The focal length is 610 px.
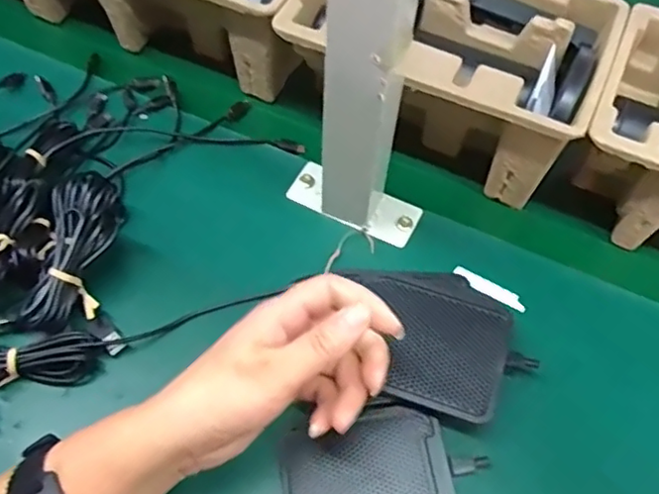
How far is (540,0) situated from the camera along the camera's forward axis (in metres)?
0.46

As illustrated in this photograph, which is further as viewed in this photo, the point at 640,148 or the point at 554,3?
the point at 554,3

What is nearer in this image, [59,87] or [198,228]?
[198,228]

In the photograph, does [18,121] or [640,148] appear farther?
[18,121]

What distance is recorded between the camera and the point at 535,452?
43.0cm

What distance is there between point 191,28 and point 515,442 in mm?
419

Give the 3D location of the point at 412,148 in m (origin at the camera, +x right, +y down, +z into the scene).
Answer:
(0.069, -0.083, 0.512)

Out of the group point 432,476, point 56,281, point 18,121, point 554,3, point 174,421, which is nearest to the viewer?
point 174,421

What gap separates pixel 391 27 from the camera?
310 mm

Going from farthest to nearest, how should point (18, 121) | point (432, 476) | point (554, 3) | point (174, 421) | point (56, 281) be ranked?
point (18, 121), point (554, 3), point (56, 281), point (432, 476), point (174, 421)

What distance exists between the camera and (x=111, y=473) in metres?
0.29

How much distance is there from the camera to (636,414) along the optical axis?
41.6cm

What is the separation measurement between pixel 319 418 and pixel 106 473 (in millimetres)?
106

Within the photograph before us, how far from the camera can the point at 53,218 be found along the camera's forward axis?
424mm

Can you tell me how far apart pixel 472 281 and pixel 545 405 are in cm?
10.4

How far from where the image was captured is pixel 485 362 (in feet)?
1.25

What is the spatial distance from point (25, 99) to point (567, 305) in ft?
1.51

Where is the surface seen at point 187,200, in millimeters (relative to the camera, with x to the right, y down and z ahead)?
(-110, -36, 477)

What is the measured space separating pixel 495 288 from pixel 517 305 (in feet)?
0.06

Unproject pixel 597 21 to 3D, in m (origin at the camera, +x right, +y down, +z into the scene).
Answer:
(0.198, -0.167, 0.456)

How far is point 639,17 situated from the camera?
44.1cm

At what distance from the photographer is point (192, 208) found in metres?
0.48

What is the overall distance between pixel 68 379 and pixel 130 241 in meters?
0.11
